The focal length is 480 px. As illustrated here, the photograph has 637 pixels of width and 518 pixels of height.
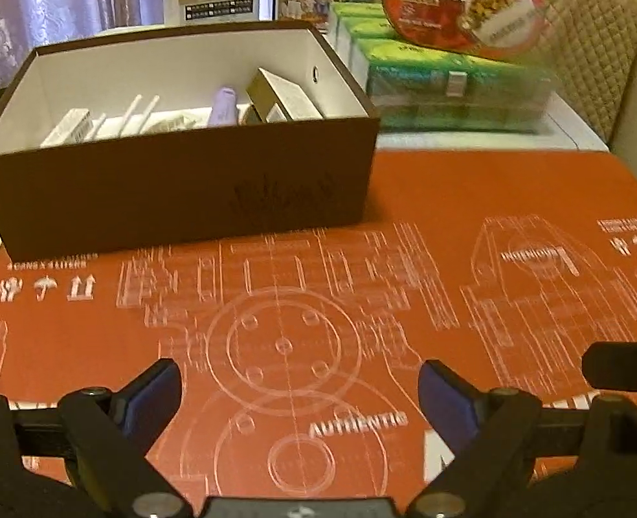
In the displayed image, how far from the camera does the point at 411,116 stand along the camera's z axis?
56.9 centimetres

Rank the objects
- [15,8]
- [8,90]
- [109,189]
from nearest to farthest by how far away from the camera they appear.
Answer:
1. [109,189]
2. [8,90]
3. [15,8]

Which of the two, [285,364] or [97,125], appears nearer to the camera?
[285,364]

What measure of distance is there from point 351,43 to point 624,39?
797 mm

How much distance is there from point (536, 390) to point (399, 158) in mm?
312

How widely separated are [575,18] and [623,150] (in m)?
0.422

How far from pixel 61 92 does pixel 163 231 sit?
276 millimetres

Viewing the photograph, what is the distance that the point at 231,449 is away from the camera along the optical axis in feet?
0.975

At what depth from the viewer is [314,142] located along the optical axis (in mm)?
381

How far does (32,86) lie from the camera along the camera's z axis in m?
0.459

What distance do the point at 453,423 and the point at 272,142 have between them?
0.299 metres

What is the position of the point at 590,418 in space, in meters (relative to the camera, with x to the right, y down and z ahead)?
(0.054, 0.032, 0.081)

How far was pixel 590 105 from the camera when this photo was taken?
1.005 meters

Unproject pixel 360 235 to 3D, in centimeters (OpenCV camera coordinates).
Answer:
(4.0, -2.2, 45.3)

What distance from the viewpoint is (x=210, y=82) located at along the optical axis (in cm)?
56.4

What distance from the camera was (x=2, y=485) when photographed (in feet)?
0.182

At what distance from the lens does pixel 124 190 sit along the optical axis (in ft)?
1.205

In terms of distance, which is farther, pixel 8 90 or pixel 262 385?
pixel 8 90

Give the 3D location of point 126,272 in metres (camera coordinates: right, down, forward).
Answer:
(-0.166, 0.012, 0.395)

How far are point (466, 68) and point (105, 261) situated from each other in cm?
45.8

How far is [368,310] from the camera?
1.278 ft

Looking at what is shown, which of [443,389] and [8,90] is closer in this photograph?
[443,389]

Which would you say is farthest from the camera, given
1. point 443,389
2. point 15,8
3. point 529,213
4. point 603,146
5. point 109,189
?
point 15,8
